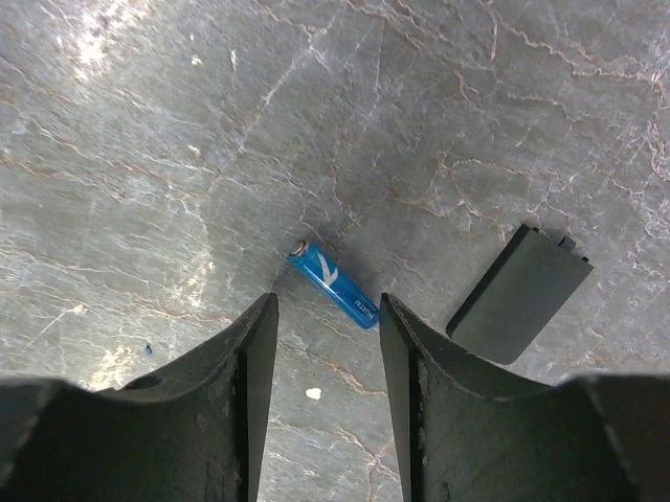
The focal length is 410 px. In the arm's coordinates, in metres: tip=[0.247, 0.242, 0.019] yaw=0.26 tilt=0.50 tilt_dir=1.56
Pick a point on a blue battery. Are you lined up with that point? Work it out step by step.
Blue battery: pixel (319, 269)
Where the gripper would land: (326, 301)
Error right in the picture ≈ -0.003 m
Error up in the picture ≈ 0.013 m
Picture right, in the arm's axes = (cos(yaw), sin(yaw)) = (cos(0.26), sin(0.26)) = (0.966, 0.257)
Picture up, in the arm's axes = (-sin(yaw), cos(yaw)) = (-0.257, 0.966)
Move = error right × picture right + error up × picture up = -0.003 × (0.966, 0.257) + 0.013 × (-0.257, 0.966) = (-0.006, 0.012) m
Target = tip + move = (0.247, 0.242) + (-0.006, 0.012) = (0.241, 0.254) m
Distance to move = √((-0.006)² + 0.012²) = 0.013 m
Lined up (within 0.02 m)? 0.013 < 0.02, so yes
